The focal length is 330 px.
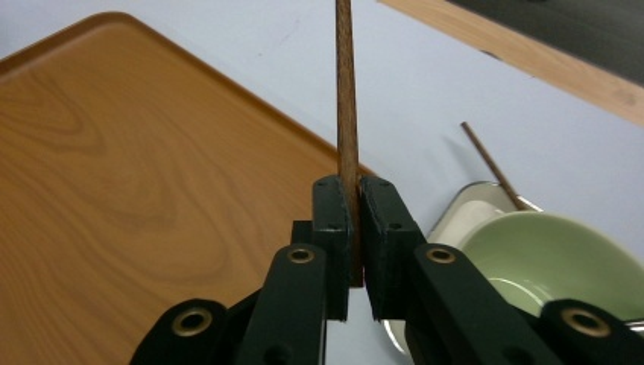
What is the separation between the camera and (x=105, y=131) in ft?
0.943

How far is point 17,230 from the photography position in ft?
0.787

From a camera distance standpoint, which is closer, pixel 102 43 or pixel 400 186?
pixel 400 186

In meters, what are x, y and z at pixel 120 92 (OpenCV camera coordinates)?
(-0.191, -0.086, 0.311)

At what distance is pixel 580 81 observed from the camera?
373 mm

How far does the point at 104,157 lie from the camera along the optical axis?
0.897ft

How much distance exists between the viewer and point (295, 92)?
32.3cm

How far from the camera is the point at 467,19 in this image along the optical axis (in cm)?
42.4

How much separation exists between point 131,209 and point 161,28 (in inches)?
8.89

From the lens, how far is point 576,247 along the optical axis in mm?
193

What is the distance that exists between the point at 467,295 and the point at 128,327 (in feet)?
0.742

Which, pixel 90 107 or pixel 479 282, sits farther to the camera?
pixel 90 107

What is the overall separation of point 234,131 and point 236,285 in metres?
0.134

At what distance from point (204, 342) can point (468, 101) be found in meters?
0.335

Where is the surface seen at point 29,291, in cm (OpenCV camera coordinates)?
(-19.5, 7.3, 22.0)

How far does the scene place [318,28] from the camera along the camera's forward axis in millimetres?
373

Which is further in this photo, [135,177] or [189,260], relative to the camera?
[135,177]
